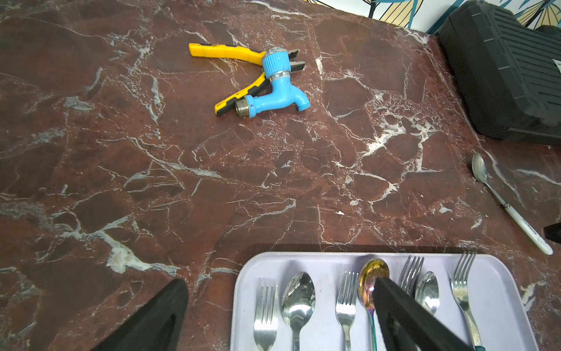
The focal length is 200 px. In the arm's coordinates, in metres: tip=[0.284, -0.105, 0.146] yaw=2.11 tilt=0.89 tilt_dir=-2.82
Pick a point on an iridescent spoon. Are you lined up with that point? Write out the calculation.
Iridescent spoon: pixel (375, 269)
Where the gripper would land if lowered straight down: (248, 273)
Offset right in the image ≈ 0.141 m
Offset up in the image ≈ 0.003 m
Image right, in the arm's axes = (cos(yaw), sin(yaw)) = (cos(2.11), sin(2.11)) = (-0.513, 0.858)
Image up, in the arm's axes = (-sin(yaw), cos(yaw)) = (-0.858, -0.513)
Move = offset right × image right + offset up × image up = 0.141 × (-0.513, 0.858) + 0.003 × (-0.858, -0.513) = (-0.075, 0.119) m
New position = tip + move = (0.284, -0.105) + (-0.075, 0.119) = (0.209, 0.014) m
Distance to move = √((-0.075)² + 0.119²) = 0.141 m
Lined up (within 0.02 m)? 0.141 ≥ 0.02, so no
